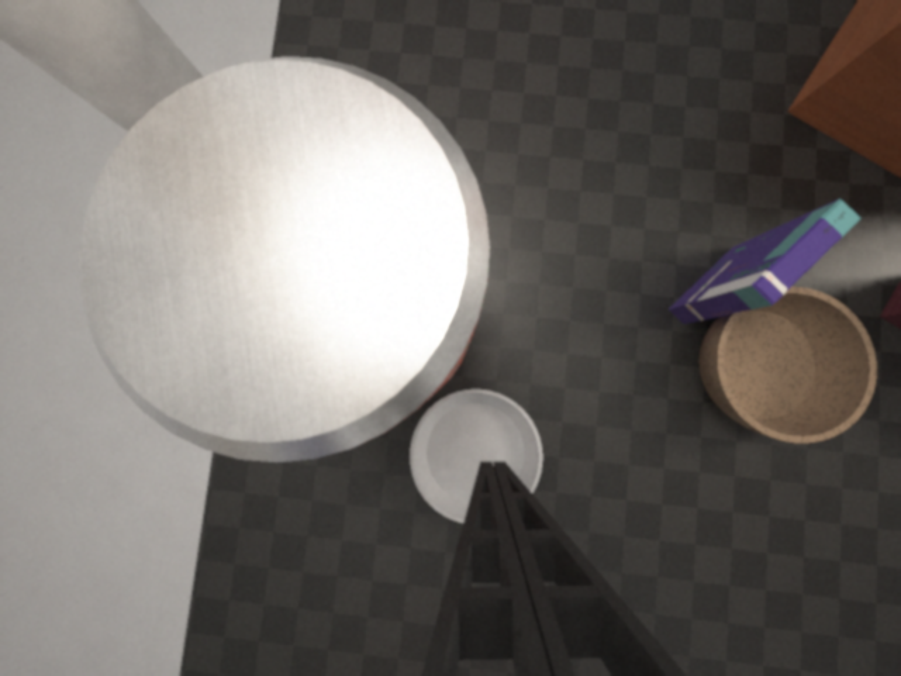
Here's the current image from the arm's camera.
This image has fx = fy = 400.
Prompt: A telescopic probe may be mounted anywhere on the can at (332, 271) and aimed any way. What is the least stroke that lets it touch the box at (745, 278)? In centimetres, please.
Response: 8.6

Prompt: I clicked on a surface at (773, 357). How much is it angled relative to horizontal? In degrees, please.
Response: 0

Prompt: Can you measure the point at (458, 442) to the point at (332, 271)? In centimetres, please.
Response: 11.9

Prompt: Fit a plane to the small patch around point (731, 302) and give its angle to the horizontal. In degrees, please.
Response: 90

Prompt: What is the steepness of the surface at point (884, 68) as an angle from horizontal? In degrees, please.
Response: 90

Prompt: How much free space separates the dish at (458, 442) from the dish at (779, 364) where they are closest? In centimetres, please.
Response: 7.1

